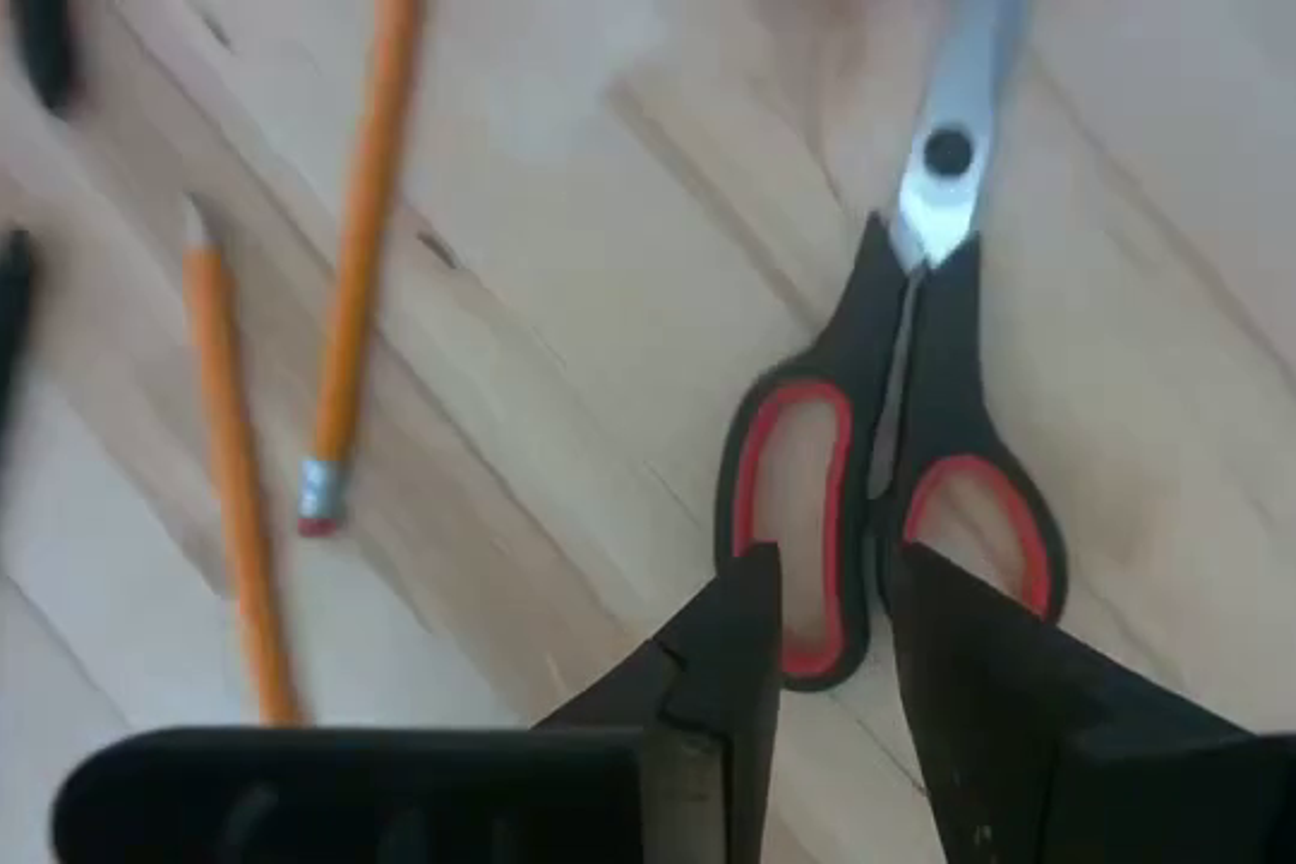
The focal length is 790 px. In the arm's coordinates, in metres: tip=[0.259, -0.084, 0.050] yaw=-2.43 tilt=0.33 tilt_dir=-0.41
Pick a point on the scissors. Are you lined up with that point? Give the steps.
Scissors: pixel (891, 457)
Where the gripper would land: (853, 508)
Offset right in the picture ≈ 0.008 m
Offset up in the picture ≈ 0.010 m
Picture right, in the arm's axes = (cos(yaw), sin(yaw)) = (cos(-2.43), sin(-2.43)) = (-0.757, -0.653)
Picture up, in the arm's axes = (-sin(yaw), cos(yaw)) = (0.653, -0.757)
Move = offset right * picture right + offset up * picture up = 0.008 * (-0.757, -0.653) + 0.010 * (0.653, -0.757) = (0.000, -0.013) m
New position = tip + move = (0.259, -0.084) + (0.000, -0.013) = (0.259, -0.097) m
Length of the move = sqrt(0.000^2 + (-0.013)^2) = 0.013 m
Lined up (within 0.02 m)? 0.013 < 0.02, so yes
